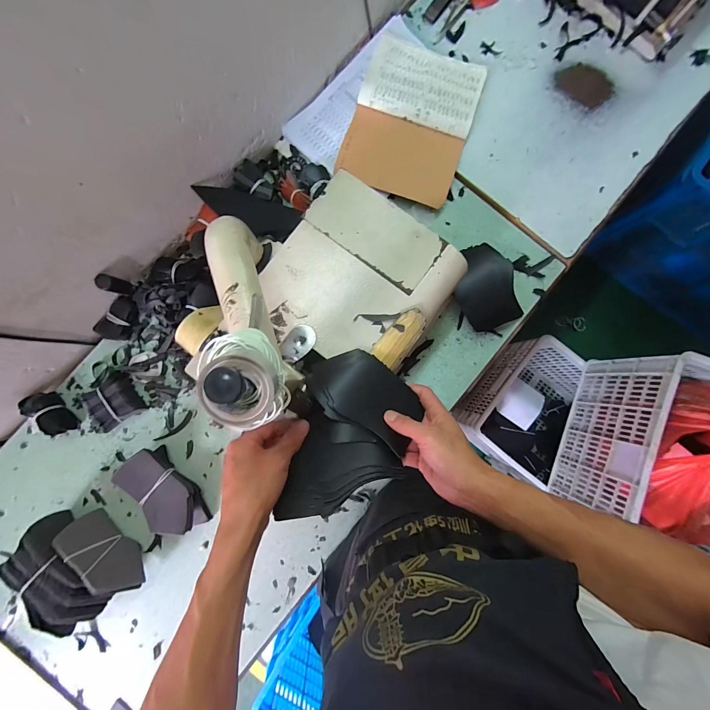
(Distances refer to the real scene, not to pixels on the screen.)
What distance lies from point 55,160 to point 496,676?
564 mm

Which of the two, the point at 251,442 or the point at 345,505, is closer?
the point at 251,442

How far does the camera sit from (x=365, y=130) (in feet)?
1.793

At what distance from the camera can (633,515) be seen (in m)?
0.696

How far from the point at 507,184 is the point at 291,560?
0.745 metres

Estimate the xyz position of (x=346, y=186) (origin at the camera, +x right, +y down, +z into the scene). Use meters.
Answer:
(-0.012, -0.223, 0.420)

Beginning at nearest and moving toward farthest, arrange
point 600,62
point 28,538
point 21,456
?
1. point 28,538
2. point 21,456
3. point 600,62

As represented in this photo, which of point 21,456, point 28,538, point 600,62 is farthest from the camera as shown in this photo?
point 600,62

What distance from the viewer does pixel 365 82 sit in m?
0.544

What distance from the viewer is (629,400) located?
2.671 feet

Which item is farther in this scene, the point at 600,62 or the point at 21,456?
the point at 600,62

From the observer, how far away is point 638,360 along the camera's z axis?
0.829 metres

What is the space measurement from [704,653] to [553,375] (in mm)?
1138

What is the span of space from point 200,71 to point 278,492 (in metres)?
0.496

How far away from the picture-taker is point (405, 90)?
1.784ft

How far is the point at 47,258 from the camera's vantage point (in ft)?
1.266

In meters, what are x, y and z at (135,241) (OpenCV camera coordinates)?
(-0.326, -0.168, 0.468)

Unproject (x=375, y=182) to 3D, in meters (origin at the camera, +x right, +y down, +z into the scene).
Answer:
(0.036, -0.300, 0.549)

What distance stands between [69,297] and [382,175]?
51.7 centimetres

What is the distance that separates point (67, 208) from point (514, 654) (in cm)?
57.7

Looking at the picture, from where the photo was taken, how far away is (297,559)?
1.683 feet

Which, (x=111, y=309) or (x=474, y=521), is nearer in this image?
(x=474, y=521)

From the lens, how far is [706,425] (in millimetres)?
709
